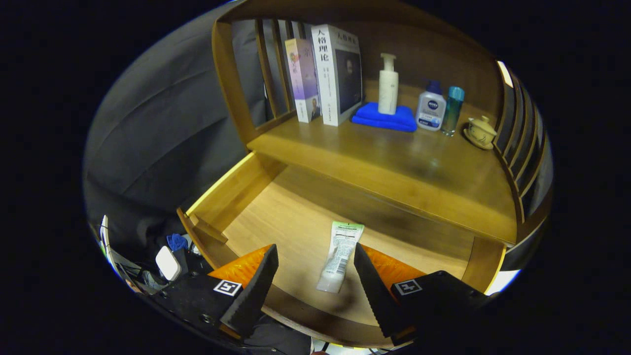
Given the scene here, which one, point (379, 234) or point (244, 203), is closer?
point (379, 234)

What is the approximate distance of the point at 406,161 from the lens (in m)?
0.214

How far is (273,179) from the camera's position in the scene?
0.368 metres

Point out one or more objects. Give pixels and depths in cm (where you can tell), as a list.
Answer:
- countertop [394, 162]: 21.4 cm
- teal bottle [452, 111]
- white-and-blue bottle [430, 108]: 24.0 cm
- wooden drawer [236, 190]: 28.5 cm
- folded blue cloth [384, 118]: 28.3 cm
- white pump bottle [388, 84]: 25.5 cm

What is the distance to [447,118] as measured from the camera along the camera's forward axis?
0.784 feet

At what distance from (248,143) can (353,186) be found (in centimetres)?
23.3

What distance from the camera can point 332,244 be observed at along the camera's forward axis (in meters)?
0.243

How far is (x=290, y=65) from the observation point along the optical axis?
0.229 meters

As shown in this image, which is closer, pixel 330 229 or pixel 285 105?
pixel 330 229

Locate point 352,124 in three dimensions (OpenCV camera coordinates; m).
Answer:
(0.067, -0.141, 0.310)

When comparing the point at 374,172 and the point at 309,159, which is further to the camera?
the point at 309,159

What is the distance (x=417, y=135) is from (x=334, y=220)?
25.0cm

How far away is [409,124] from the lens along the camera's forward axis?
0.870 ft

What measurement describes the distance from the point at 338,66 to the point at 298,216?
33.1 cm

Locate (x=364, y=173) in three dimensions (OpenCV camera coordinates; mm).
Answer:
(58, -16, 205)

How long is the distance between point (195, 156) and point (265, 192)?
0.597 metres

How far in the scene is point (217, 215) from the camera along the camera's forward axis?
0.257 m

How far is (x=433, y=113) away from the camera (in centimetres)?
24.3
